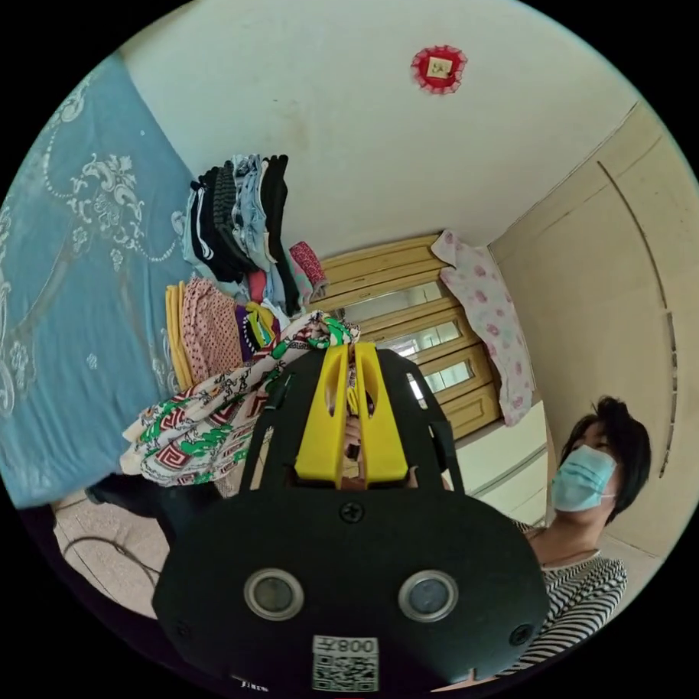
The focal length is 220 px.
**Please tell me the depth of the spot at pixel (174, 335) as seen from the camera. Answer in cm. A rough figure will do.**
Around 40 cm.

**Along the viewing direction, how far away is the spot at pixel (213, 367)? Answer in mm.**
Around 493 mm.

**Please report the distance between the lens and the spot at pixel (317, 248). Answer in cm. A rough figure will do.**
Around 148 cm.

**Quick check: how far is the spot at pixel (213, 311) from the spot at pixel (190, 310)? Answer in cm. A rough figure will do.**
Around 11 cm.

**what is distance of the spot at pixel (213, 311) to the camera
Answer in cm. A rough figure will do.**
Around 56 cm.

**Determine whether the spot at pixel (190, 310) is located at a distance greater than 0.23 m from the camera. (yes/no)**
Yes.

